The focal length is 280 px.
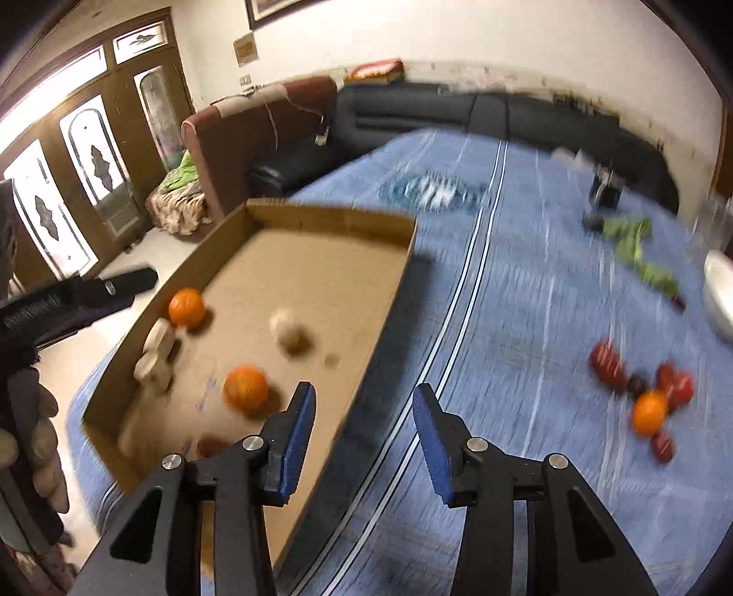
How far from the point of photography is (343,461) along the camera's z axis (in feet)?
0.502

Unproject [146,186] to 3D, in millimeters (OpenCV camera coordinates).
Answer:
(-2301, -1389, 2111)

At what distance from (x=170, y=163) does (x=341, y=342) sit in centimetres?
339.0

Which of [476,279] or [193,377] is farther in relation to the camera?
[476,279]

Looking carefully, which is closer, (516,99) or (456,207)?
(456,207)

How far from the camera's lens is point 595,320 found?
0.189m

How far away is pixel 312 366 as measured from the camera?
0.194 m

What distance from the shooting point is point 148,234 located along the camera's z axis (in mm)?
2219

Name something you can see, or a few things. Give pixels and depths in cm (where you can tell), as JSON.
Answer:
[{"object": "shallow cardboard tray", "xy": [390, 292]}, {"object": "orange", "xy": [187, 307], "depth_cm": 20.8}, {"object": "white bowl", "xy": [719, 294]}]

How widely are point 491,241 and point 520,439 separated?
0.202m

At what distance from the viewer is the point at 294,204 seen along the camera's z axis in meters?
0.275

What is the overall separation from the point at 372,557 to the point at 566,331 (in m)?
0.219

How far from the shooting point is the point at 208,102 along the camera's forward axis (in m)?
1.993

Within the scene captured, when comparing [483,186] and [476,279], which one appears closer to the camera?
[476,279]

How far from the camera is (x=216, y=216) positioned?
1361 millimetres

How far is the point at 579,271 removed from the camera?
227 mm

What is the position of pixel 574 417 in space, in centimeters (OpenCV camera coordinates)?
(14.9, 7.1, 14.6)

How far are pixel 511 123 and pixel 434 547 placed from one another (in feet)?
4.408
